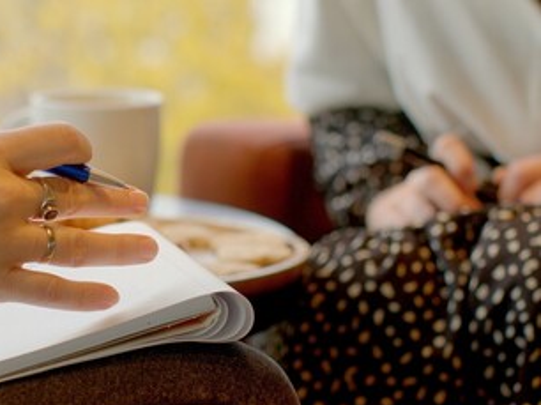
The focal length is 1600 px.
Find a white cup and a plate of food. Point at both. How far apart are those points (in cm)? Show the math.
White cup: at (108, 126), depth ≈ 113.1 cm
Plate of food: at (239, 250), depth ≈ 108.4 cm
Difference across the image ≈ 12.4 cm
Depth difference = 113.1 - 108.4 = 4.7 cm
Straight-line distance = √(difference across the image² + depth difference²) = √(12.4² + 4.7²) = 13.3 cm
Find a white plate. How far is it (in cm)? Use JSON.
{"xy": [239, 225], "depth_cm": 115.9}
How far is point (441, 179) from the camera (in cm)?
124.9
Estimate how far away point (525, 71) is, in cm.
136.6
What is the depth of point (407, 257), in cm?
113.7
